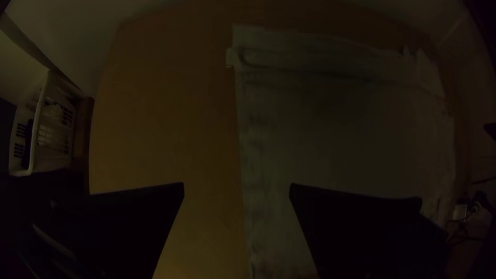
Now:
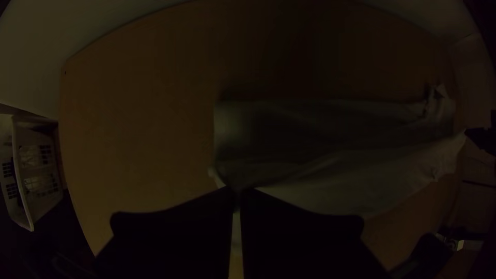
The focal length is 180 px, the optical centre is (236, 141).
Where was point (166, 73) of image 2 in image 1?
[203, 23]
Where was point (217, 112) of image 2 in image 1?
[234, 37]
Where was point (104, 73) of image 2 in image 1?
[158, 25]
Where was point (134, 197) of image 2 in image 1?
[159, 91]
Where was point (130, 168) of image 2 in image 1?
[164, 71]
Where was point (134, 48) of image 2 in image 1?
[182, 13]
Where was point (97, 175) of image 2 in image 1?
[132, 81]
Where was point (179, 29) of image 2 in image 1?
[213, 6]
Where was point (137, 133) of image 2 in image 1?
[176, 51]
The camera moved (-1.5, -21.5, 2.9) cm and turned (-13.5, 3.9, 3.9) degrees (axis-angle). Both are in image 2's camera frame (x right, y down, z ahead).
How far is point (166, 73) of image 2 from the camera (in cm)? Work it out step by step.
Same point in image 1: (203, 23)
Lens distortion: too large to triangulate
Estimated depth ≈ 20.8 cm
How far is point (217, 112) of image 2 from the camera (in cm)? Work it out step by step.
Same point in image 1: (234, 37)
Lens distortion: too large to triangulate
Estimated depth ≈ 20.2 cm
